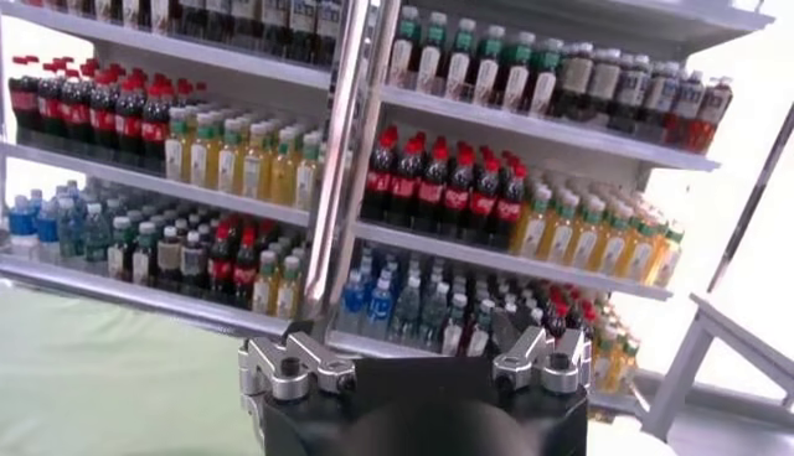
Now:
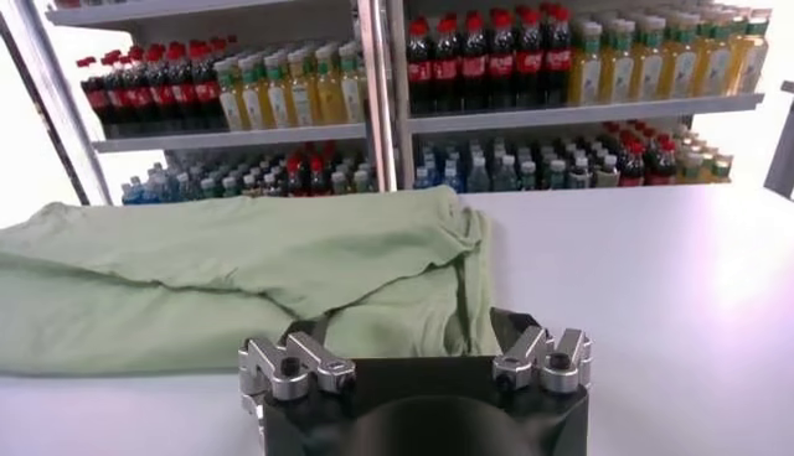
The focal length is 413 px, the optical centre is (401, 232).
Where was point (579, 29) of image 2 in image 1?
[532, 189]
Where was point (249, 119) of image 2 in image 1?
[191, 173]
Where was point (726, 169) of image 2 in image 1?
[634, 350]
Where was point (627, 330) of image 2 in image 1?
out of view
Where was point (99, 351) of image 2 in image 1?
out of view
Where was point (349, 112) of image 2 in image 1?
[297, 197]
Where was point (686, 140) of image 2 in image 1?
[605, 309]
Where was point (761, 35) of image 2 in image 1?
[677, 242]
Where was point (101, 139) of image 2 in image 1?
[10, 141]
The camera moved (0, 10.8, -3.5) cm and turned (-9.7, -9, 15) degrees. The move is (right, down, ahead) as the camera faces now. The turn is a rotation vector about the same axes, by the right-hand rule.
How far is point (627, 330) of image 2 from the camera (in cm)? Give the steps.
In image 1: out of view, so can't triangulate
Estimated depth ≈ 25.4 cm
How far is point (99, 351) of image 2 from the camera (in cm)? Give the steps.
In image 1: out of view, so can't triangulate
Estimated depth ≈ 27.9 cm
